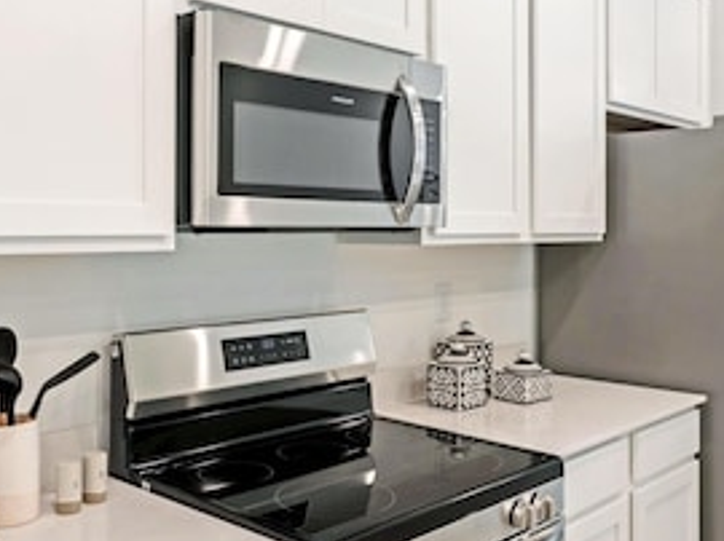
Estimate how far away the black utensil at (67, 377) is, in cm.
158.1
